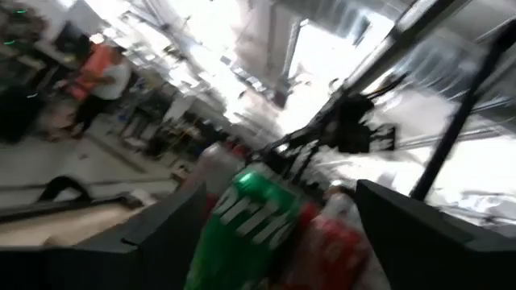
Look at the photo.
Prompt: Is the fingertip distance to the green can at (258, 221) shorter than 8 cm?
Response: No

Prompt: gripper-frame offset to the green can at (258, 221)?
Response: Left: 1.1 cm, down: 7.3 cm, forward: 8.0 cm

